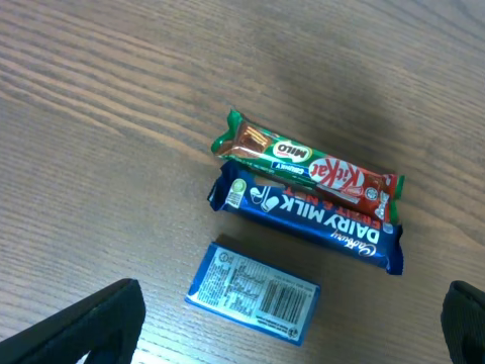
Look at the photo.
Which is closer to the hand's fingertips, the small blue packet at (241, 289) or the KitKat bar at (293, 163)?
A. the small blue packet
B. the KitKat bar
A
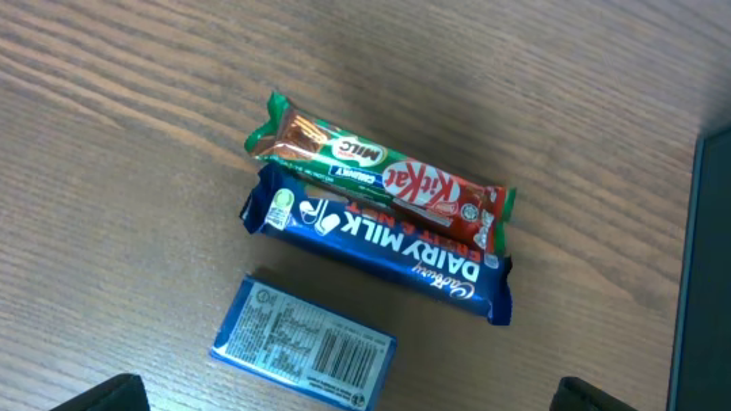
Which is closer to the hand's fingertips, the blue wrapper at (358, 235) or the blue packet at (285, 339)?
A. the blue wrapper
B. the blue packet
B
